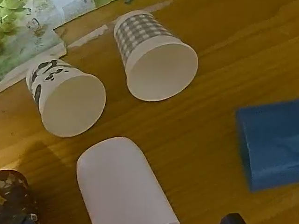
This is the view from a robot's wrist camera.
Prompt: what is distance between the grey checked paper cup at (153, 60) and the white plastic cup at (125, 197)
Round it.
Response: 0.13 meters

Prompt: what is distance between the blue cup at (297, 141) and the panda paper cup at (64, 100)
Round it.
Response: 0.21 meters

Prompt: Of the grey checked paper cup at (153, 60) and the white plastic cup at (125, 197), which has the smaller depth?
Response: the white plastic cup

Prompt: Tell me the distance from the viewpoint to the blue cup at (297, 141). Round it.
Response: 0.18 meters

